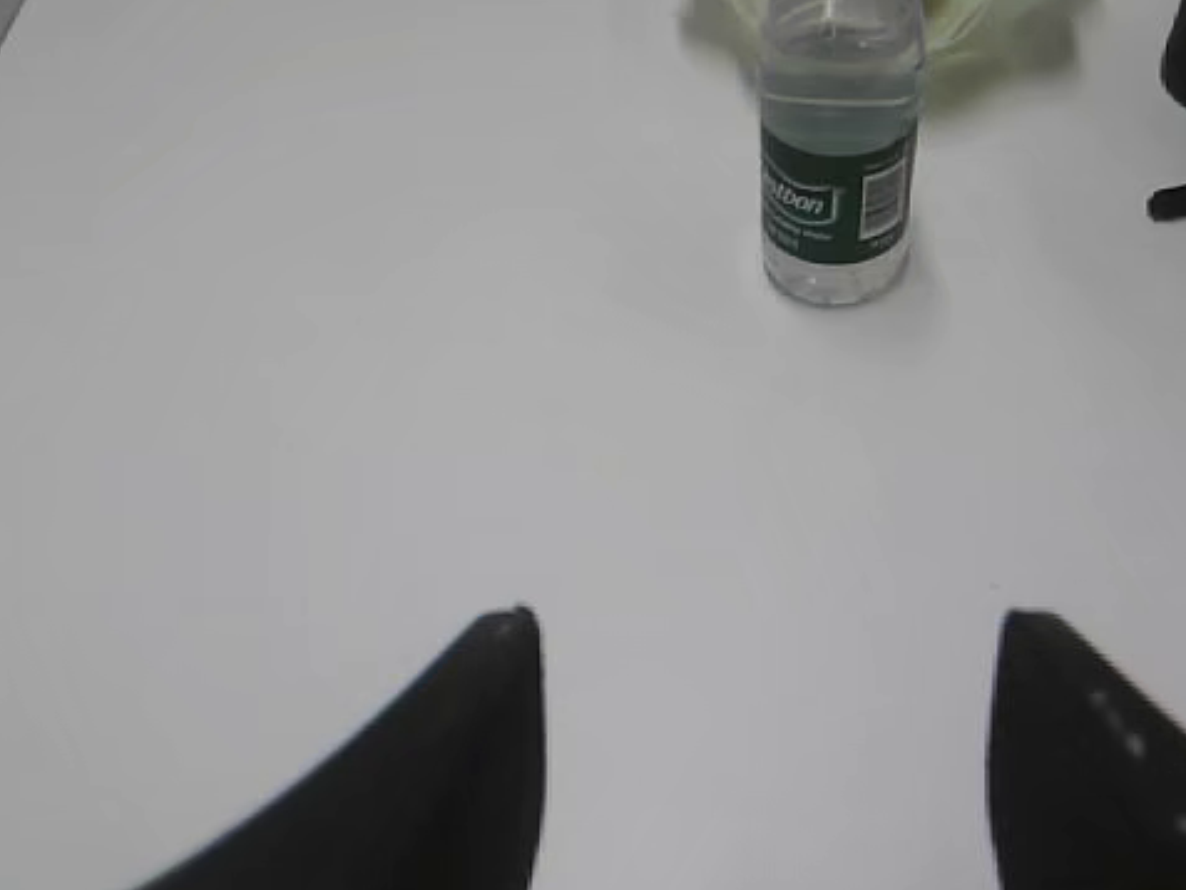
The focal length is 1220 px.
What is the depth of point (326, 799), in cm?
8.4
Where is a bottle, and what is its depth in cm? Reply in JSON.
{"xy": [844, 18], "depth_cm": 39.7}
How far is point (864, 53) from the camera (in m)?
0.40
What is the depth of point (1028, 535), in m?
0.41
